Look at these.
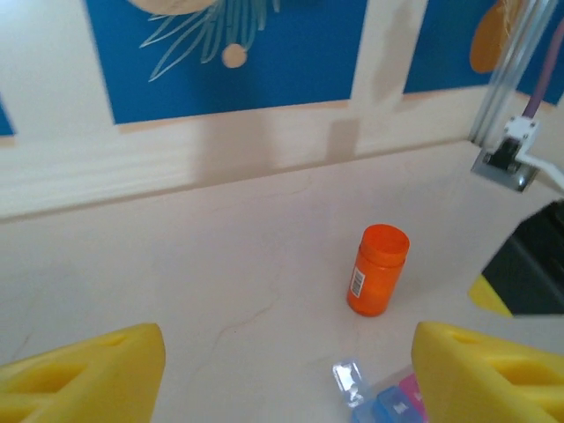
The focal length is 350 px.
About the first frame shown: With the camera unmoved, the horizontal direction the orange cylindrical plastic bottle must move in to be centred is left.
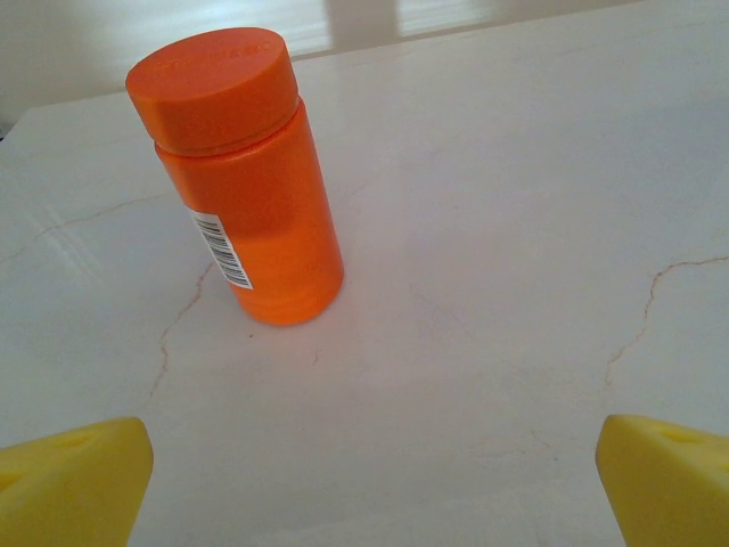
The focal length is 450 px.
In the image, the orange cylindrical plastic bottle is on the left.
